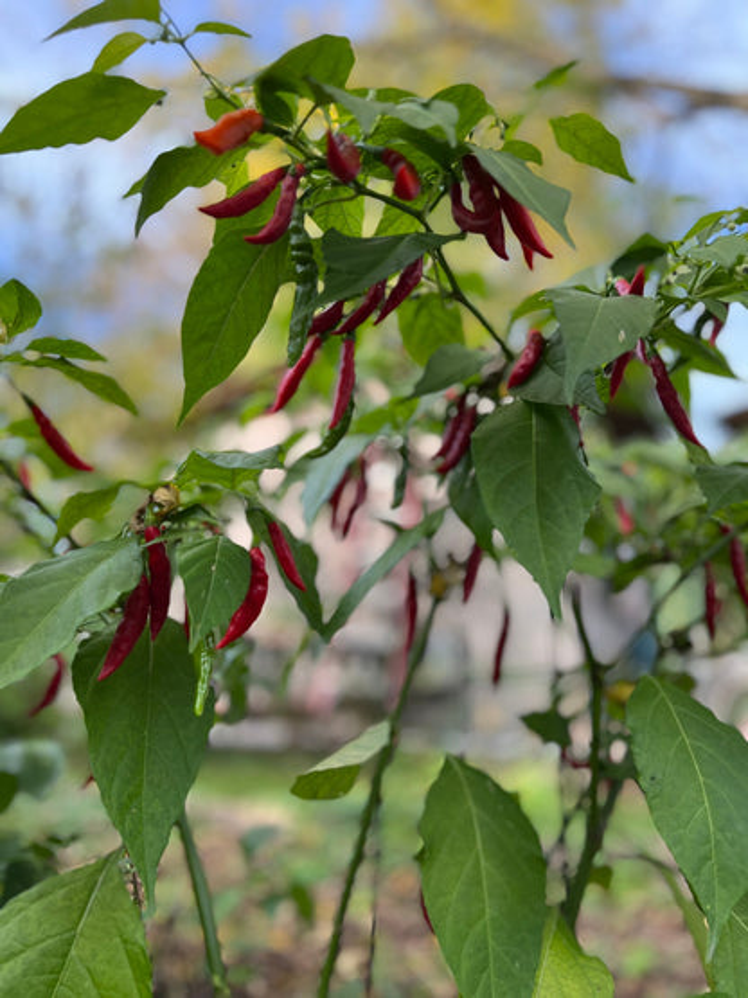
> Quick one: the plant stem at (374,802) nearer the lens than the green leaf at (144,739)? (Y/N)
N
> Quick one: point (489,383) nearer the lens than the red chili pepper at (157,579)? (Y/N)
N
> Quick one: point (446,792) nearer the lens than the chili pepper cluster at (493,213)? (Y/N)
N
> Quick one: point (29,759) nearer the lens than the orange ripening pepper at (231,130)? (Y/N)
N
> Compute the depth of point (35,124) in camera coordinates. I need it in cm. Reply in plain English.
The depth of point (35,124) is 49.9 cm.
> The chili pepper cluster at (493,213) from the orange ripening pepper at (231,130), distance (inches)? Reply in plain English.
Measured in 3D, the distance from the chili pepper cluster at (493,213) to the orange ripening pepper at (231,130) is 4.3 in.
